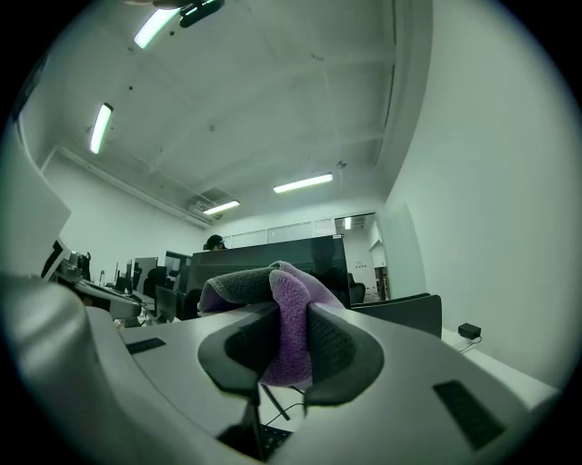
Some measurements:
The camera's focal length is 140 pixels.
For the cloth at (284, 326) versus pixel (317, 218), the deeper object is pixel (317, 218).
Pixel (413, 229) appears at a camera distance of 1.73 m.
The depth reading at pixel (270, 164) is 3.14 m.
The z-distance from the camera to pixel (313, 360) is 0.08 m.
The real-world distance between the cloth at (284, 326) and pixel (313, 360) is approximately 0.04 m.
